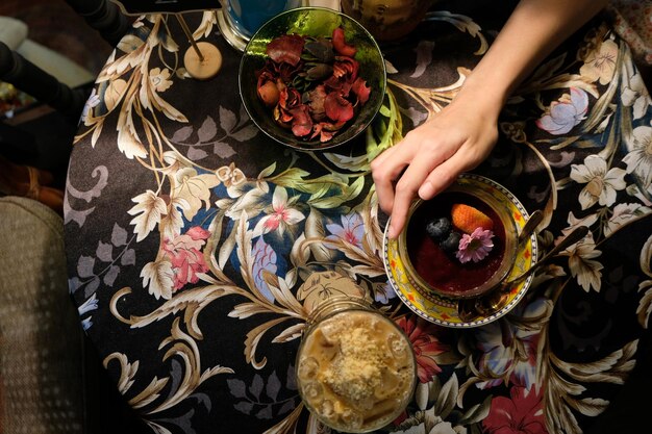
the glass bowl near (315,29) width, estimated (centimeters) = 14.1
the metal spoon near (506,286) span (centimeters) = 14.5
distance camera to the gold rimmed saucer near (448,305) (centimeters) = 65.2
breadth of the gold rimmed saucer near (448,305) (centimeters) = 14.0
